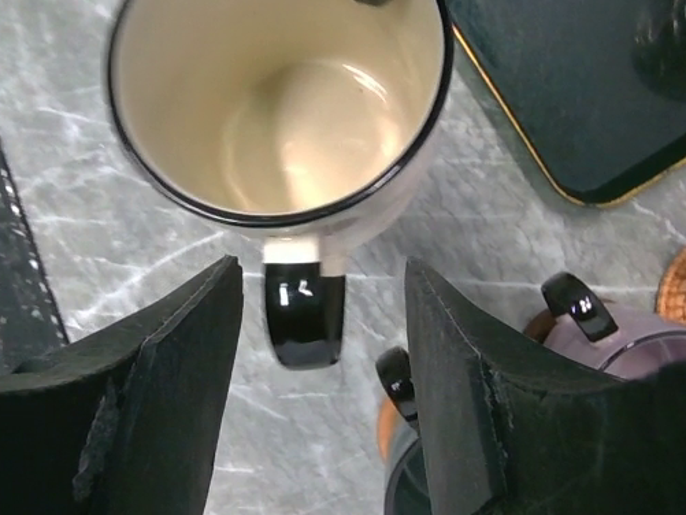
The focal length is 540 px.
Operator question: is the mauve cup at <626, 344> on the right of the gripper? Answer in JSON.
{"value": true}
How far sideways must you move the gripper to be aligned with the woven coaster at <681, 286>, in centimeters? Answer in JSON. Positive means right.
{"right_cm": 20.9}
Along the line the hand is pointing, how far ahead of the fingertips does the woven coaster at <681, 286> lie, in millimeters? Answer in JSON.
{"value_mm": 88}
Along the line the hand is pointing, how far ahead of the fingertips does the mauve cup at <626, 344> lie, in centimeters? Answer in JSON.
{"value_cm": 2.5}
